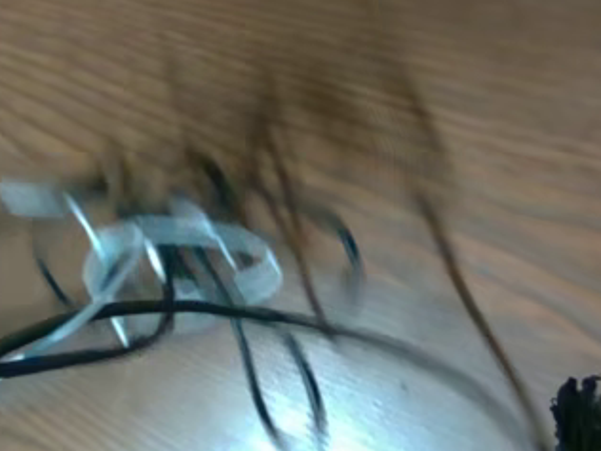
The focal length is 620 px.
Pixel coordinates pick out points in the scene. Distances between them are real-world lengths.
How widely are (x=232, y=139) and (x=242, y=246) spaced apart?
6.1 cm

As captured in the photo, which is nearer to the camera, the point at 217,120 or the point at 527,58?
the point at 527,58

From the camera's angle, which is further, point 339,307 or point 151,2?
point 151,2

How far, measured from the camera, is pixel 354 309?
1.069 feet

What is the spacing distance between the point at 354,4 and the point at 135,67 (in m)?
0.139

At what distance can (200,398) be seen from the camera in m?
0.357

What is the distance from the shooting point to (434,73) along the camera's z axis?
12.38 inches

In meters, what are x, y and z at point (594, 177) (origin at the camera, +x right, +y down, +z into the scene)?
(0.130, -0.021, 0.289)

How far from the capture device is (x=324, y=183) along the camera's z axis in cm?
33.3

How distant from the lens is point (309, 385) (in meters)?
0.334

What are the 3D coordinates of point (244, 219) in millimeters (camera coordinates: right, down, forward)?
(-32, -3, 349)

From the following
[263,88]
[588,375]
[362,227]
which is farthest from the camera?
[263,88]

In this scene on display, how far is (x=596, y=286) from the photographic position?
0.288 meters

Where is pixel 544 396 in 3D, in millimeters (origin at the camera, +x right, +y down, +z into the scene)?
(112, 79, 294)

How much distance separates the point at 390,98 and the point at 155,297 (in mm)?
179

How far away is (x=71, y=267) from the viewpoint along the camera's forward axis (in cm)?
39.2

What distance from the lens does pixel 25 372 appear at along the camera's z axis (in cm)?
40.5

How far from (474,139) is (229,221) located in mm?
137

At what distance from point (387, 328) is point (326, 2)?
17.4 centimetres

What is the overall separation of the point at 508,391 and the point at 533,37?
165mm

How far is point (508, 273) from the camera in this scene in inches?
11.83

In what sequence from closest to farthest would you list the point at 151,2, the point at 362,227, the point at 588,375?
the point at 588,375 < the point at 362,227 < the point at 151,2
